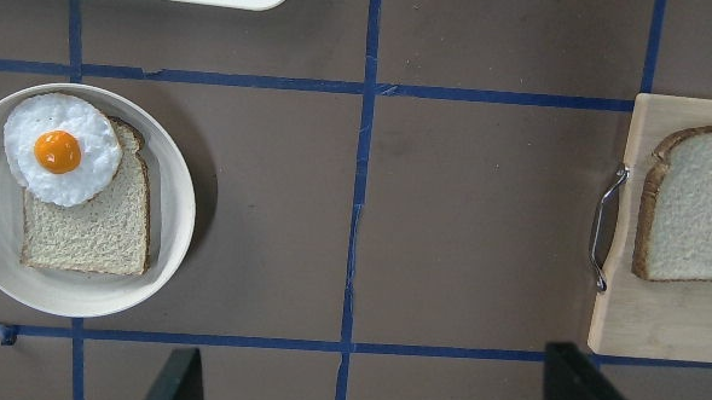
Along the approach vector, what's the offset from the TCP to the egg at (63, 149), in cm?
28.6 centimetres along the approach axis.
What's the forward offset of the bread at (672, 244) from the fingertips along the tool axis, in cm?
Something like 31.5 centimetres.
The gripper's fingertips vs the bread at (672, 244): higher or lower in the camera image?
In the camera image, the gripper's fingertips appear lower than the bread at (672, 244).
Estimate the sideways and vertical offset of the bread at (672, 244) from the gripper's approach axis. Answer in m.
It's 0.284 metres to the right and 0.049 metres down in the gripper's frame.
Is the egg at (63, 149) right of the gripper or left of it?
Left, no doubt.
